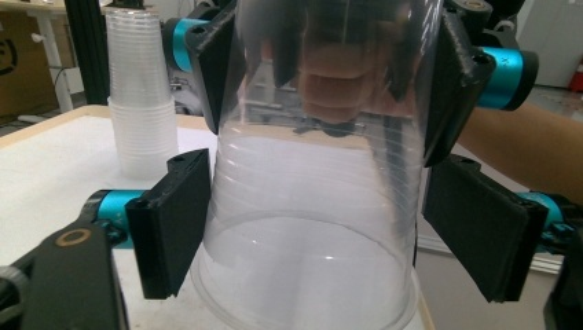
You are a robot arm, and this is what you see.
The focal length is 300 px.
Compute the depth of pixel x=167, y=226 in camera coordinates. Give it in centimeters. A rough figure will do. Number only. 7
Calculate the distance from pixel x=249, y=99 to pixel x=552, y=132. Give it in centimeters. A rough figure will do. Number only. 27
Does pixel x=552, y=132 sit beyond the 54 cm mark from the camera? No
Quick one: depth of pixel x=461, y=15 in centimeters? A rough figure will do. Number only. 9
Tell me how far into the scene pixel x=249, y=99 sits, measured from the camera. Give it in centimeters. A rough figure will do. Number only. 8
